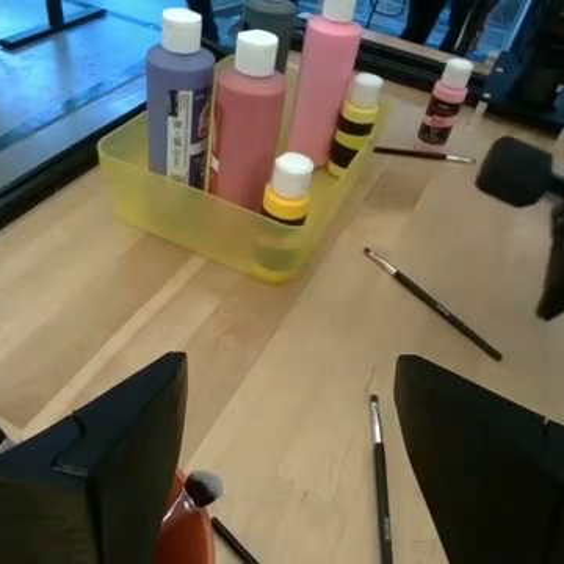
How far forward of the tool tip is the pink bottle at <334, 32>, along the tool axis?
39.0 cm.
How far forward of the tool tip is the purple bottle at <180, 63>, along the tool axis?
28.7 cm.
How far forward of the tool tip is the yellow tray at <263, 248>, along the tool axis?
26.7 cm.
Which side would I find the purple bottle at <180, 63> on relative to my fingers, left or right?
Left.
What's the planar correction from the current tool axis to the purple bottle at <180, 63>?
5.4 cm left, 8.2 cm up.
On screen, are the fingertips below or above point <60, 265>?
Below.
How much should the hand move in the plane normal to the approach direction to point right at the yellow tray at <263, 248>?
0.4 cm right, 4.6 cm down.
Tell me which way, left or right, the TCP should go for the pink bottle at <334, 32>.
Right.
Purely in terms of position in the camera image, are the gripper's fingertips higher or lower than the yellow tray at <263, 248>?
Lower.
